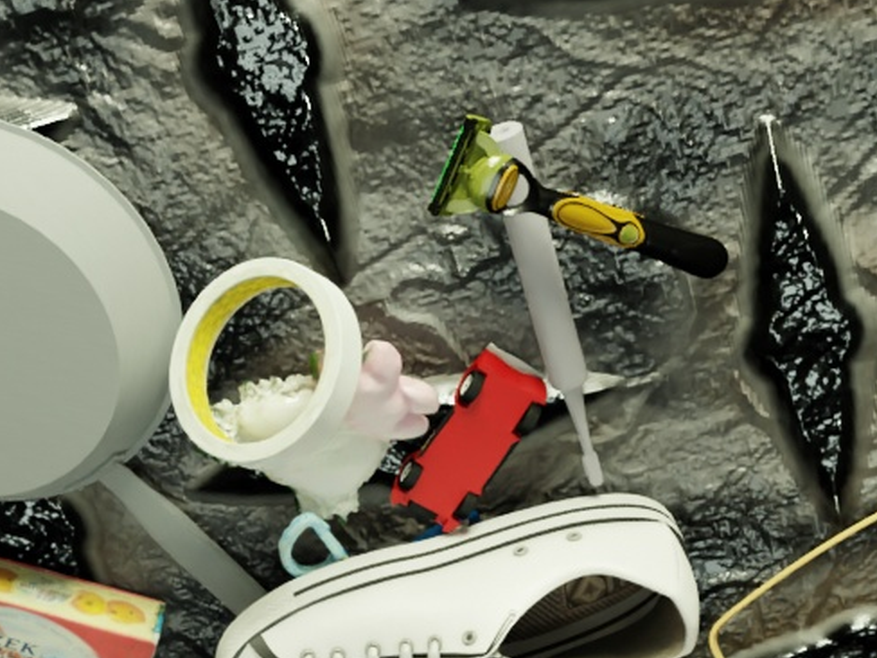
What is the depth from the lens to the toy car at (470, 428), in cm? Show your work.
Edges: (522, 362), (424, 510)
Real size across the line of sight ≈ 8.5 cm
Size in the image = √((522 − 424)² + (510 − 362)²) = 178 px
Focal length ≈ 1650 px
Distance from the camera = focal length × real size / size in the image = 1650 × 8.5 / 178 = 78.8 cm
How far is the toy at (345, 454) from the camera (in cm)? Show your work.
Edges: (267, 475), (396, 348)
Real size across the line of sight ≈ 8.6 cm
Size in the image = √((396 − 267)² + (475 − 348)²) = 181 px
Distance from the camera = focal length × real size / size in the image = 1650 × 8.6 / 181 = 78.4 cm
